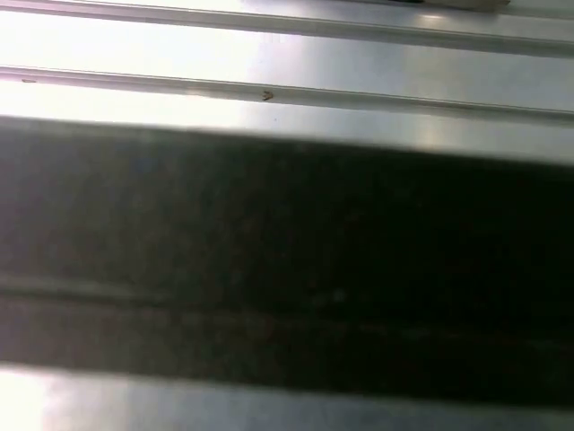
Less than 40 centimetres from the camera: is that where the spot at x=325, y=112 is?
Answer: yes
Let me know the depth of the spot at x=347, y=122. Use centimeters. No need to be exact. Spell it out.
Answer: twenty centimetres
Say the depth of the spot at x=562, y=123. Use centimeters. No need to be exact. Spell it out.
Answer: twenty centimetres
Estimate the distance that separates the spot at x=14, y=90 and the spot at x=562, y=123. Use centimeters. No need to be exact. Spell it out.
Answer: thirty-one centimetres
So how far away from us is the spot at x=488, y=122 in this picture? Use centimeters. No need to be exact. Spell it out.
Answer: twenty centimetres
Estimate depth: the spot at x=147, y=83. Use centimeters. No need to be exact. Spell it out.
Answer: twenty centimetres
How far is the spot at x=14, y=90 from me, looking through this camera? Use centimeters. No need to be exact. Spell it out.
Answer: twenty centimetres
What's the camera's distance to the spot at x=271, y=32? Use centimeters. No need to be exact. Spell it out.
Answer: twenty centimetres
